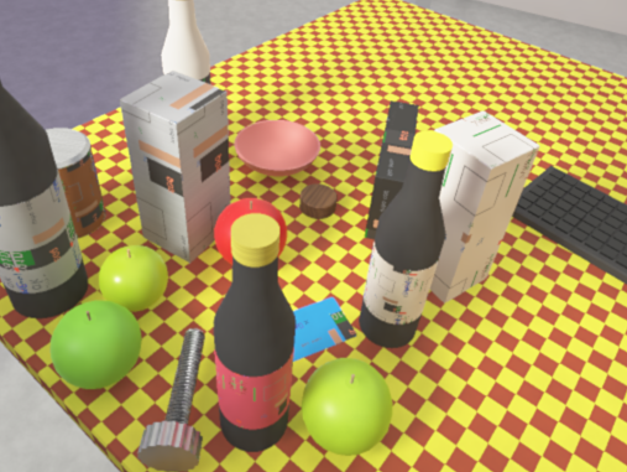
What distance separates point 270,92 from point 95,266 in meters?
0.43

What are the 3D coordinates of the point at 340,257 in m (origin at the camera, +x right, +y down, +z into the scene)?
(0.032, 0.024, 0.652)

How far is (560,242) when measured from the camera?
0.69 meters

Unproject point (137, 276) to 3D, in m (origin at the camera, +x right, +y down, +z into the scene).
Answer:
(-0.169, 0.039, 0.538)

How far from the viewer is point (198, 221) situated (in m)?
0.60

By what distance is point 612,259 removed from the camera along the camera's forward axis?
658 millimetres

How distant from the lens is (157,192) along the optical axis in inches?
22.77

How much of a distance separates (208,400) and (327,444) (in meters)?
0.12

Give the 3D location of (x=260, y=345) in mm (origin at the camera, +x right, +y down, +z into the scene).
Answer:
(-36, 73, 385)

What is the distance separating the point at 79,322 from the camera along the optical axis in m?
0.48

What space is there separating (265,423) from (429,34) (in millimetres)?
907

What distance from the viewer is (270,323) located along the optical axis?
381 millimetres

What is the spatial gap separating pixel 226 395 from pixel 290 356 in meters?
0.06

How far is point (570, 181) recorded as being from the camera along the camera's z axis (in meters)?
0.76

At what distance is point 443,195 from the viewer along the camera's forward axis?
0.55m

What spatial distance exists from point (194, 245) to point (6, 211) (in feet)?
0.67

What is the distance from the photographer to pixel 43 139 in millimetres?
461
